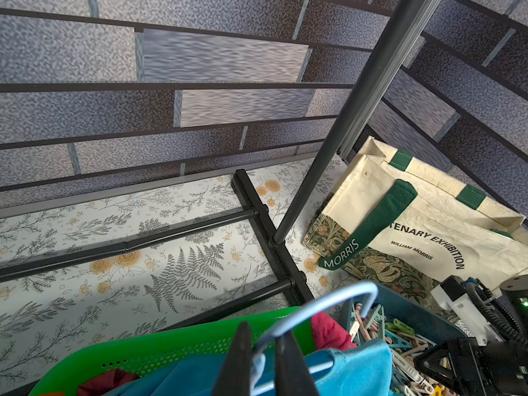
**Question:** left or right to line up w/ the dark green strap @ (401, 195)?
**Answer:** Right.

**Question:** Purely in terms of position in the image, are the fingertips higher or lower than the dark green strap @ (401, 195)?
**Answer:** Lower.

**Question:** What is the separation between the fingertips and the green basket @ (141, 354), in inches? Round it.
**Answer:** 11 inches.

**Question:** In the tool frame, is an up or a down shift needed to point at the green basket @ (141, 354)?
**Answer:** Down.

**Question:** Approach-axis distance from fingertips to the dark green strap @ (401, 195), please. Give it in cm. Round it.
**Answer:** 32 centimeters.

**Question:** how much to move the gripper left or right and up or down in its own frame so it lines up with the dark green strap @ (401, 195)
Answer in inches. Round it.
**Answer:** Right 9 inches, down 5 inches.

